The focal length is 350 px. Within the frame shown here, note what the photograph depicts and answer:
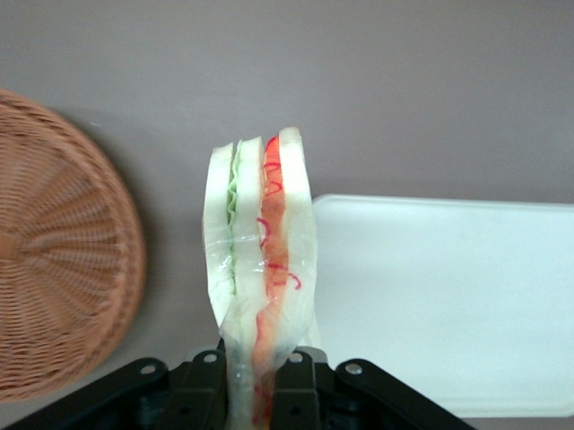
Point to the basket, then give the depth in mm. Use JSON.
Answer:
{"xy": [63, 260], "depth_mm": 353}

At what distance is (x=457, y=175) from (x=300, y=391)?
35.7cm

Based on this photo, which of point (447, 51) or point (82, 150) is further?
point (447, 51)

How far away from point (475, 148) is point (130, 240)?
14.46 inches

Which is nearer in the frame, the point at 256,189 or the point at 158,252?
the point at 256,189

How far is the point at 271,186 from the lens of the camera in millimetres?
147

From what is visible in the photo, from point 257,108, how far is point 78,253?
23.5 cm

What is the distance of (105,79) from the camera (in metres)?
0.341

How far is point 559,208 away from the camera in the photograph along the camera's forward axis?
397 millimetres

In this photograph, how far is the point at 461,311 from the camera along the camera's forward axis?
0.407 metres

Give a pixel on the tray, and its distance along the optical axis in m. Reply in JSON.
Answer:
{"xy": [448, 305], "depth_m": 0.404}

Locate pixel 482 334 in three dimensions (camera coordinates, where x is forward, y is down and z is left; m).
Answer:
(0.414, 0.138, -0.231)

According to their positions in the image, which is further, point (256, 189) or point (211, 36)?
point (211, 36)

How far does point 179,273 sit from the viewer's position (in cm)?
37.6

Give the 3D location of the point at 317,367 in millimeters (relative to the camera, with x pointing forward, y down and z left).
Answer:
(118, 50, -9)

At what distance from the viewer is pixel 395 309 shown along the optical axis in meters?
0.401

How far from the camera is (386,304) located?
399mm

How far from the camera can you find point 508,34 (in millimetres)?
364

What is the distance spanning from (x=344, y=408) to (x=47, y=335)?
1.255ft

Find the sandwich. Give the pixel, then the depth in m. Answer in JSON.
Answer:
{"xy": [263, 269], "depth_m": 0.131}
